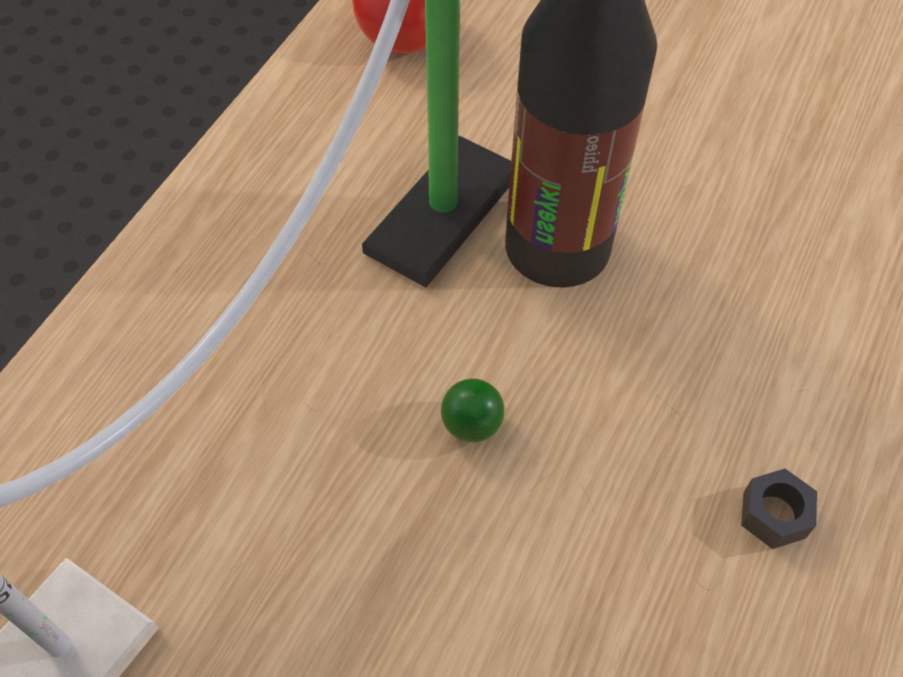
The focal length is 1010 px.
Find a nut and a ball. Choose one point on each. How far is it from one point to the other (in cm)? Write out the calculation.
Nut: at (791, 495), depth ≈ 60.8 cm
Ball: at (472, 410), depth ≈ 60.8 cm
Offset across the image ≈ 19.8 cm
Depth offset = 60.8 - 60.8 = 0.0 cm
Distance = √(offset across the image² + depth offset²) = √(19.8² + 0.0²) = 19.8 cm
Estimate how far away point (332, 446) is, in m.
0.636
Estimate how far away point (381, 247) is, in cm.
70.2
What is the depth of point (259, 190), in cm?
74.9
